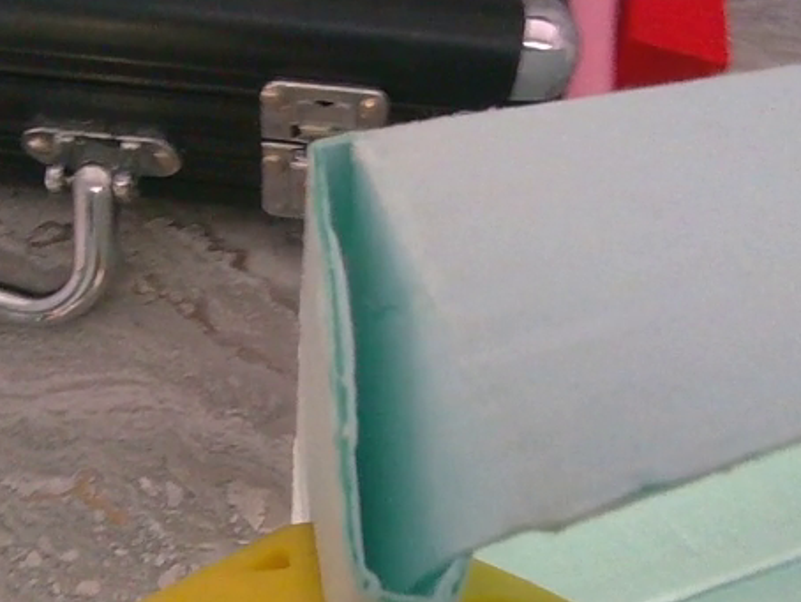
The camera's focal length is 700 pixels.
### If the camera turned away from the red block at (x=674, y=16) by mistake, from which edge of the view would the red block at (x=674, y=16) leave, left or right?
Right

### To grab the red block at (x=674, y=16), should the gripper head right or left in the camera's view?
Right

